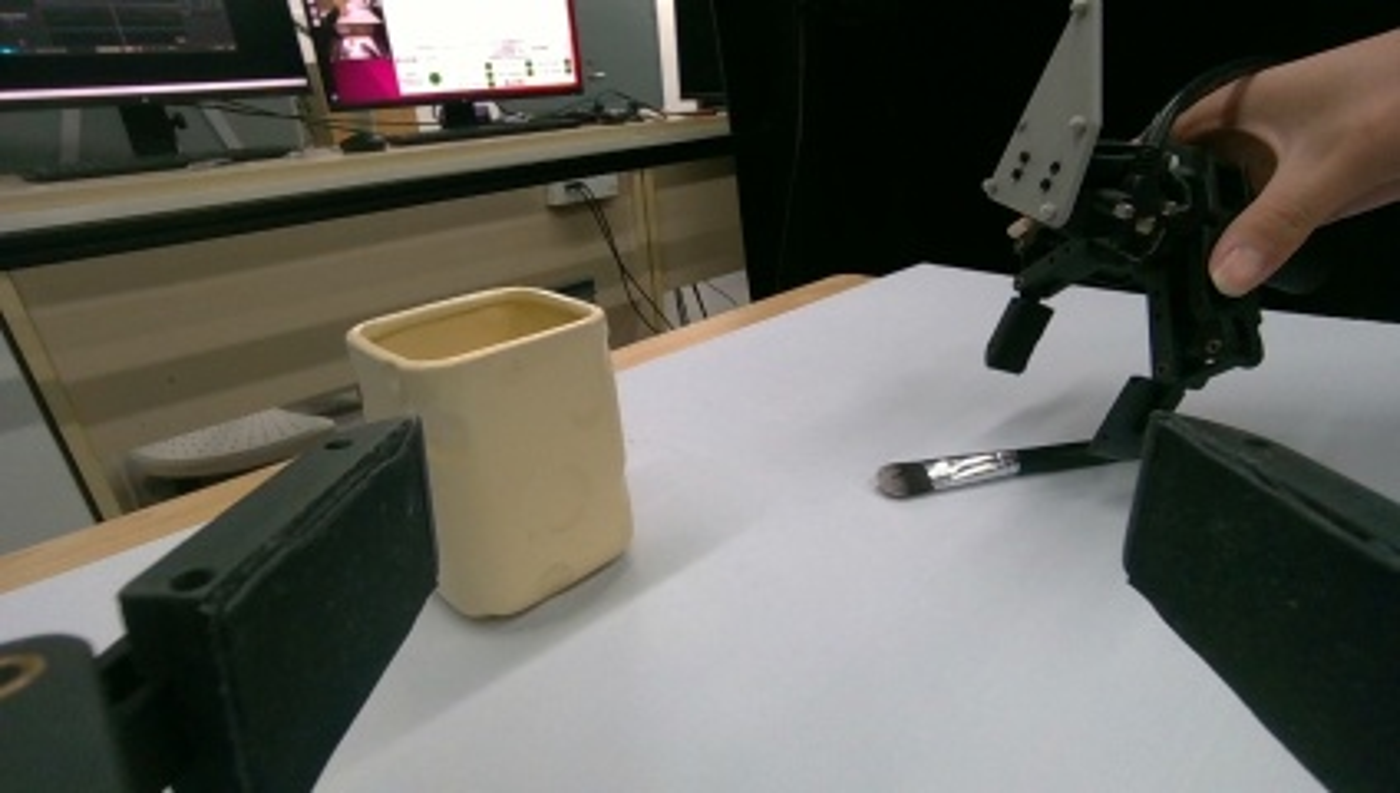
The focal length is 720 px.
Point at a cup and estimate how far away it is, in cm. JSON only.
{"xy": [487, 361], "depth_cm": 23.9}
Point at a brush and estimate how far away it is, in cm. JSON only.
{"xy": [916, 477], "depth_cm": 34.0}
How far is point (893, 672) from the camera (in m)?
0.241
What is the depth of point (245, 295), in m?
1.282
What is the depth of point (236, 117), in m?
1.821
